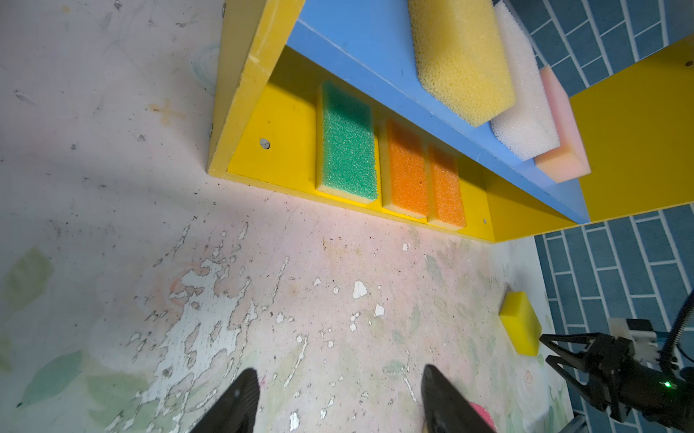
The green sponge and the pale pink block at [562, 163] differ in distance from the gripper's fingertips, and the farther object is the pale pink block.
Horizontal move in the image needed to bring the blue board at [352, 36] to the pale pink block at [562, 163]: right.
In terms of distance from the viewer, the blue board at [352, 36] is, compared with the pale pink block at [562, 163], closer.
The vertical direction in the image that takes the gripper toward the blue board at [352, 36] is up.
